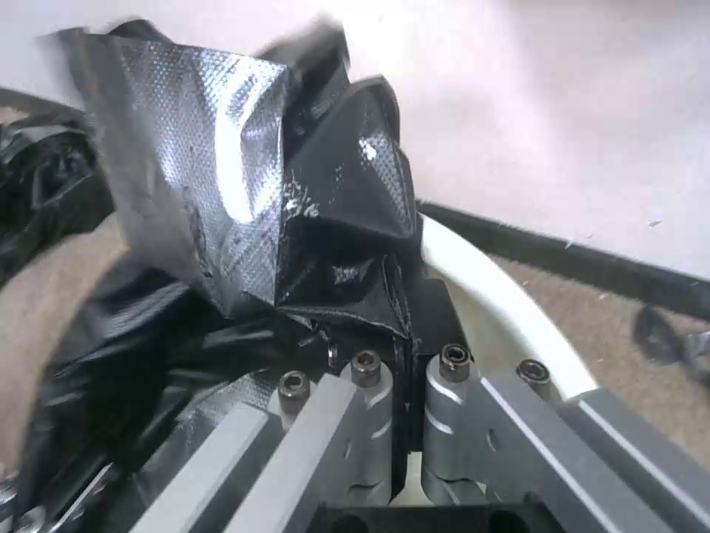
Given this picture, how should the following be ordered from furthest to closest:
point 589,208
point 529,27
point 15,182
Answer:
point 15,182
point 589,208
point 529,27

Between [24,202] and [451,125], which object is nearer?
[451,125]

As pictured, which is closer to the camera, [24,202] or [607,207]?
[607,207]

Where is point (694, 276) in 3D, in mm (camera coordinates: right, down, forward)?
(426, 6, 442)

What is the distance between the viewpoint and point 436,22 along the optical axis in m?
0.344

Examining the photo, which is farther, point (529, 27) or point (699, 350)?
point (699, 350)

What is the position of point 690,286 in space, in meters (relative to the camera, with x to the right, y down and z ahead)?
(0.424, 0.015, 0.445)

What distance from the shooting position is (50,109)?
762 mm

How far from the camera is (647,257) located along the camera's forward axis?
0.454 metres

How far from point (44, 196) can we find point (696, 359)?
3.314 feet

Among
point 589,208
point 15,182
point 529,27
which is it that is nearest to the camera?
point 529,27

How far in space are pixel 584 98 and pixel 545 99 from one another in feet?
0.112

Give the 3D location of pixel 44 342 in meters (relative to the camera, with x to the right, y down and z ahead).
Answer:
(-0.522, 0.091, 0.599)

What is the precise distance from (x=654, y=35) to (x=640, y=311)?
0.992 ft

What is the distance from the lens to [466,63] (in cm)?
36.3

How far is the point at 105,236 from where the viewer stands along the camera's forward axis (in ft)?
2.162

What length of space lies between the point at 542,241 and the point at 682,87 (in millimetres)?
215

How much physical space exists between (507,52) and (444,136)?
11.6cm

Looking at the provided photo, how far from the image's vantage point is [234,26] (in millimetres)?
441

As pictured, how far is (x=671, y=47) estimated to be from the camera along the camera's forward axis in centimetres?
28.5

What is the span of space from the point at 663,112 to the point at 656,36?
0.064m

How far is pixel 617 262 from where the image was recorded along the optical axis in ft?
1.538

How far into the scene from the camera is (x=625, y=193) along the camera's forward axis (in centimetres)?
40.1
